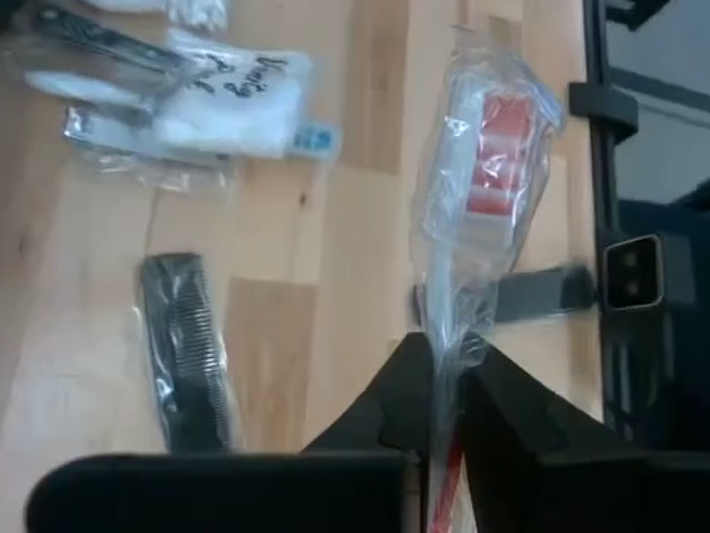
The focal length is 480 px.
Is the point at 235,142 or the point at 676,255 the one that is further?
the point at 676,255

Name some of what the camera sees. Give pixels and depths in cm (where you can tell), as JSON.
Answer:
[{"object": "table", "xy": [326, 222], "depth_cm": 28.2}, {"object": "clear-wrapped stick", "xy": [469, 176]}, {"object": "black comb", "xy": [188, 348], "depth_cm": 25.2}]

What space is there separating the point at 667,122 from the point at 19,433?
1808 mm

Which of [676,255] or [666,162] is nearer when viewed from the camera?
[676,255]

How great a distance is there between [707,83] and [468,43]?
1.760 meters

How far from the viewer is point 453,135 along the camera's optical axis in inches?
3.72

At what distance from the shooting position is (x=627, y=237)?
1.051 feet

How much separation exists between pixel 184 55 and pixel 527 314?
24.9 cm

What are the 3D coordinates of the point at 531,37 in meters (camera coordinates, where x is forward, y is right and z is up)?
(0.345, 0.132, 0.170)

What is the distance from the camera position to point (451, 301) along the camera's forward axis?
0.305ft

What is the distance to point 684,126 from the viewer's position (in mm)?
1492

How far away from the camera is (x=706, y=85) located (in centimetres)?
155.6

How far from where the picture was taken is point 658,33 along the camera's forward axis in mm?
1562

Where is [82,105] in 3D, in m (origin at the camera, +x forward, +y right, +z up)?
(0.266, -0.142, 0.084)

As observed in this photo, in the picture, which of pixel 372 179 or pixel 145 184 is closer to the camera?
pixel 145 184

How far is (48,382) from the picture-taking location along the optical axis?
0.238 m

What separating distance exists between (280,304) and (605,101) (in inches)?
10.90

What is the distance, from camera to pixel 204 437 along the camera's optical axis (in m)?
0.244
